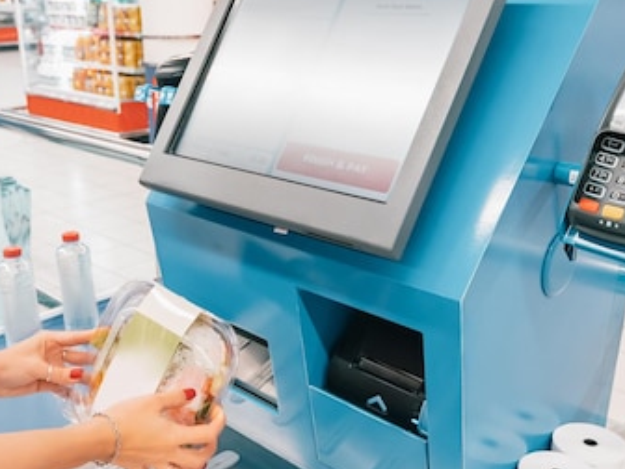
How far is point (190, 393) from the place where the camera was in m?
0.89

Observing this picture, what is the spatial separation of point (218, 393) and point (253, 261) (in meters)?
0.20

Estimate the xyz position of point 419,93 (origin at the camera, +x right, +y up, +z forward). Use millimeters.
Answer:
(123, 164, 927)

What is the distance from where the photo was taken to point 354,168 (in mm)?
937

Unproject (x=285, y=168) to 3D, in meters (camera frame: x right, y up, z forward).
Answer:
(-0.04, 0.09, 1.00)

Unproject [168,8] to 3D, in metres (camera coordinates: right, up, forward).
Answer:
(-1.24, 1.93, 6.52)

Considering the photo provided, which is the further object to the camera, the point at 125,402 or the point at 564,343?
the point at 564,343

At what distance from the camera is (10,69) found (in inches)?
616

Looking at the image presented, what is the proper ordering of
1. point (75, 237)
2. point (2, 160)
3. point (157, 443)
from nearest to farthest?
1. point (157, 443)
2. point (75, 237)
3. point (2, 160)

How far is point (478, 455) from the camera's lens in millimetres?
936

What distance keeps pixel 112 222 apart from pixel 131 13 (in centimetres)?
368

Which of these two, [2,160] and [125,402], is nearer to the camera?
[125,402]

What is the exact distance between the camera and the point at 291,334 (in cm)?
106

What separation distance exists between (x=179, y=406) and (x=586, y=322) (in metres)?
0.59

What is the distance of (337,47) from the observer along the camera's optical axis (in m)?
1.02

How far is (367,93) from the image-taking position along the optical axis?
0.97 m

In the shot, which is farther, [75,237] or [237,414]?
[75,237]

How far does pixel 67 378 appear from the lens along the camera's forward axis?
3.53 ft

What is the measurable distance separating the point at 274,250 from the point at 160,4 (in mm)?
5980

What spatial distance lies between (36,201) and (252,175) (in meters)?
5.66

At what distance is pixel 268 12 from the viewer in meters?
1.13

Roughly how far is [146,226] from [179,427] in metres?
4.99

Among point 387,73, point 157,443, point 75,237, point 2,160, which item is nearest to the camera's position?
point 157,443
